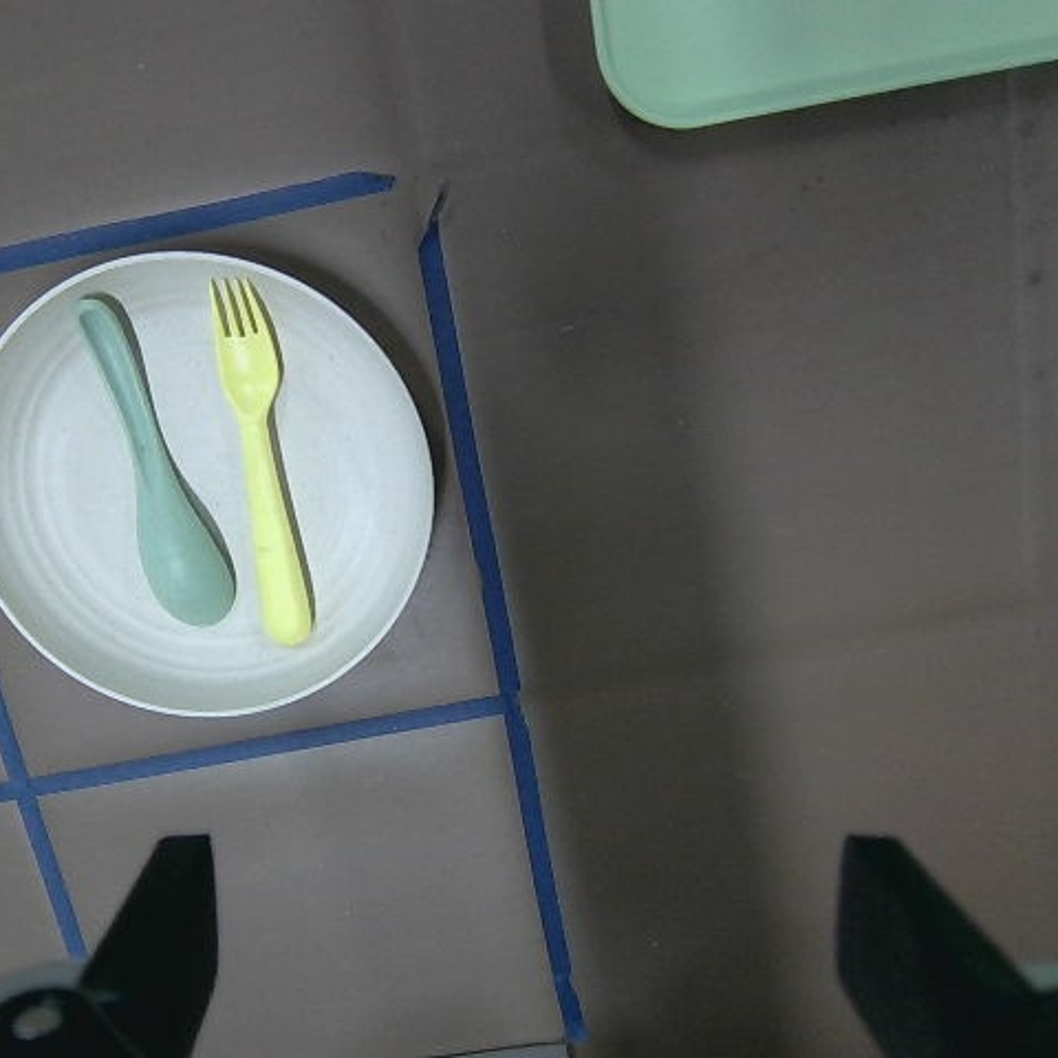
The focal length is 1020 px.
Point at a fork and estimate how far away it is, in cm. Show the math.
Pixel: (250, 373)
Opposite edges: (234, 281), (297, 642)
Size in pixels = sqrt((297 - 234)^2 + (642 - 281)^2) = 366 px
Real size: about 15.7 cm
Distance from the camera = focal length * real size / size in pixels = 1020 * 15.7 / 366 = 43.8 cm
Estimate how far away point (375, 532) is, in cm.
45.2
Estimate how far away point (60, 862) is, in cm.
50.1
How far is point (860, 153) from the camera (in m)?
0.41
